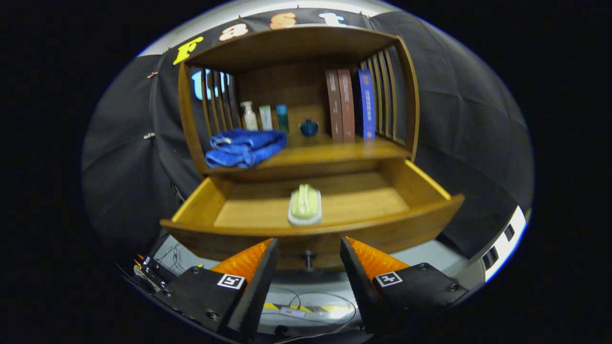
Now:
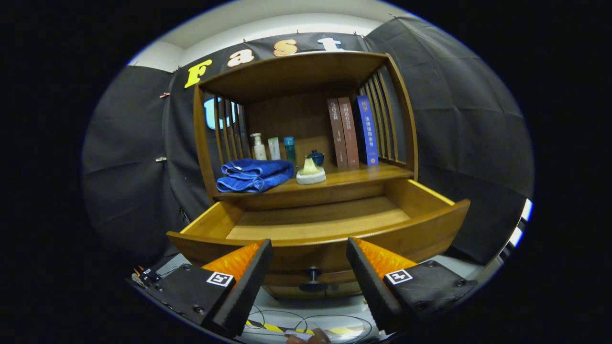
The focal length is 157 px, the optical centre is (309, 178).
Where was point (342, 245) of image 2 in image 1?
[336, 236]
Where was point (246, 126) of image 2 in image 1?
[236, 95]
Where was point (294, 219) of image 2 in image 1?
[286, 192]
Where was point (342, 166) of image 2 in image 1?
[336, 138]
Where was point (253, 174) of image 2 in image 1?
[244, 147]
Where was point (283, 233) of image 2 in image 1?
[276, 209]
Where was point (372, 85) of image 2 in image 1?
[376, 61]
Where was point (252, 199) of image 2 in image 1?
[242, 173]
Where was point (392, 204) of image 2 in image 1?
[386, 182]
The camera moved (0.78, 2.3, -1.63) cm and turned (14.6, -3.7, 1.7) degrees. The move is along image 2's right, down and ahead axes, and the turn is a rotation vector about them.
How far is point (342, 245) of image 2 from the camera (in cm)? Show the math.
In image 1: (336, 236)
Lens distortion: too large to triangulate
Estimated depth ≈ 15.7 cm
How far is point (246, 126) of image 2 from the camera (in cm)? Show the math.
In image 1: (236, 95)
Lens distortion: too large to triangulate
Estimated depth ≈ 63.3 cm
